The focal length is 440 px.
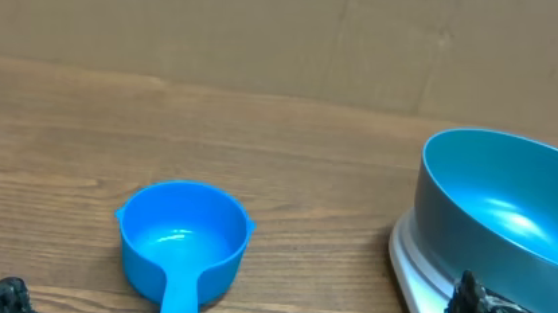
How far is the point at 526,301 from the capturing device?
0.270m

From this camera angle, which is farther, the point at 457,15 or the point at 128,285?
the point at 457,15

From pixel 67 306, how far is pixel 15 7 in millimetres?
440

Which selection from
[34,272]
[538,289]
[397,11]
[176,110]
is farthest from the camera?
[397,11]

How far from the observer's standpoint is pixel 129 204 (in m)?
0.291

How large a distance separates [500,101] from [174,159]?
50.8 centimetres

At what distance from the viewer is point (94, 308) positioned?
273mm

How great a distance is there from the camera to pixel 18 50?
22.05 inches

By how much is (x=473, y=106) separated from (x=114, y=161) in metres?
0.530

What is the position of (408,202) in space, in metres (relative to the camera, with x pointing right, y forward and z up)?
(0.131, 0.457, -0.046)

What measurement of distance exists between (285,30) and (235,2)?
0.076m

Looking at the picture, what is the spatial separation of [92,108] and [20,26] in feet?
0.591

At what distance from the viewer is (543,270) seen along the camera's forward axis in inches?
9.90

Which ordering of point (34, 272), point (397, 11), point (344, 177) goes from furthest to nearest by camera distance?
point (397, 11)
point (344, 177)
point (34, 272)

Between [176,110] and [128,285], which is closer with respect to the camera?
[128,285]

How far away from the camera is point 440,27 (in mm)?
606

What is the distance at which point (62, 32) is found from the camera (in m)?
0.555

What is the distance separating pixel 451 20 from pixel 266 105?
0.902 feet

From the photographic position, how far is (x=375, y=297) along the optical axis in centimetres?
33.6

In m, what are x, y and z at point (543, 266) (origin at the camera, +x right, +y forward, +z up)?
(0.145, 0.250, -0.060)

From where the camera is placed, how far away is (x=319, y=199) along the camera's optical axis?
42.8 cm

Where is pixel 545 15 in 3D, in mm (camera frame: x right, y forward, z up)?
(360, 613, 192)

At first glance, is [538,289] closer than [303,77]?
Yes
